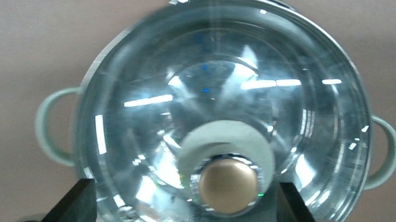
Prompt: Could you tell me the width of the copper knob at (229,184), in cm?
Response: Roughly 3.7 cm.

